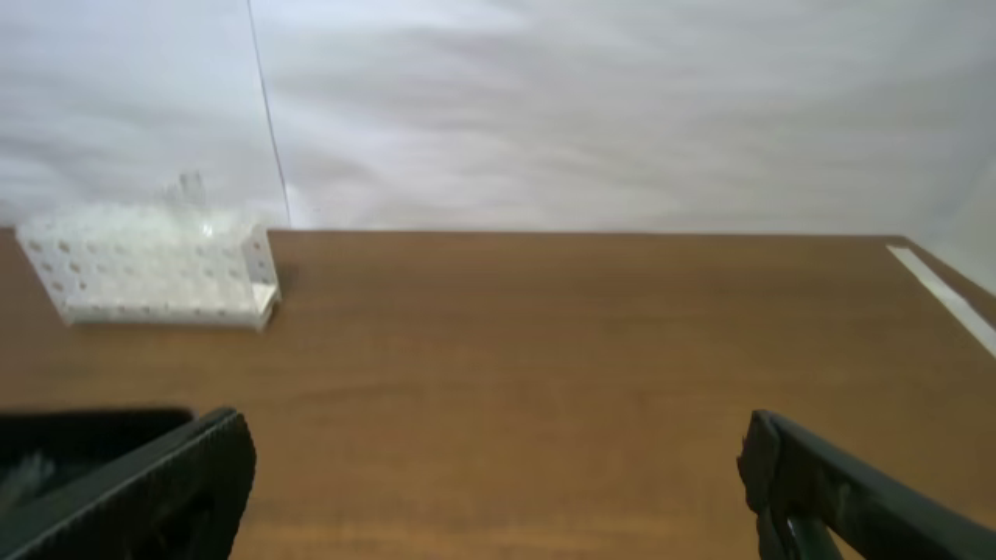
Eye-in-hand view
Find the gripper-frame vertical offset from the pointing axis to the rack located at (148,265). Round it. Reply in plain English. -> For the arm to point straight at the rack located at (148,265), its up/down shift in the gripper's own frame is 0.11 m down.
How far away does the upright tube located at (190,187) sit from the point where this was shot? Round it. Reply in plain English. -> The upright tube located at (190,187) lies at roughly 0.43 m from the camera.
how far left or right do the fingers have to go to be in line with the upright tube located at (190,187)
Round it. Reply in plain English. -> Measured left/right from the fingertips, the upright tube located at (190,187) sits 0.26 m left.
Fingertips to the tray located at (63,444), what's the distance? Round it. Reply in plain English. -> Measured from the fingertips, the tray located at (63,444) is 0.36 m away.
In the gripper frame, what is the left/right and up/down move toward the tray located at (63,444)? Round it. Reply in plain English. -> To center the tray located at (63,444) on the tool axis, the gripper moves 0.28 m left and 0.17 m down.
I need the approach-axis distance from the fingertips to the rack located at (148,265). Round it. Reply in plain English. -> Along the gripper's pointing direction, the rack located at (148,265) lies ahead of the fingertips by 0.30 m.
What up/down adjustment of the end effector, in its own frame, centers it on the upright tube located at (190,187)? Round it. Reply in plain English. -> In the tool frame, the vertical correction needed to align with the upright tube located at (190,187) is 0.06 m down.
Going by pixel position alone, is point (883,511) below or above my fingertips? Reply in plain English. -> Point (883,511) appears below the fingertips in the image.
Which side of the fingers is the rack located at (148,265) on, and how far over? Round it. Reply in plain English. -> The lateral shift required before the jaws line up with the rack located at (148,265) is 0.30 m left.
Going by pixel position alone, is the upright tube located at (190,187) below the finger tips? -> No.
